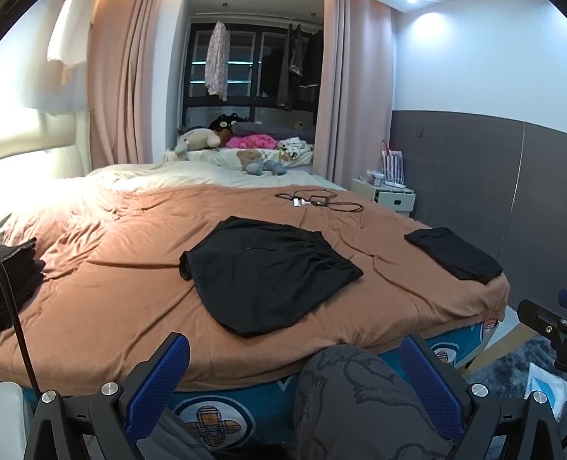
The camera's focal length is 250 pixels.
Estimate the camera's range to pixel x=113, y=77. Its depth is about 130.5 cm.
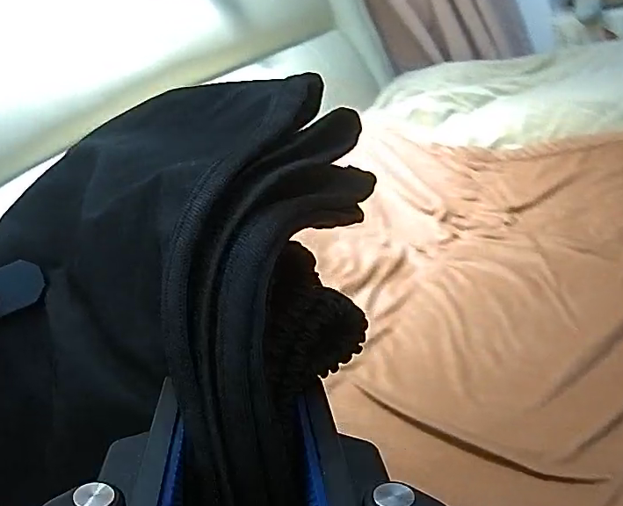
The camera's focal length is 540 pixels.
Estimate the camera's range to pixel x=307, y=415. Its depth is about 10.3 cm.
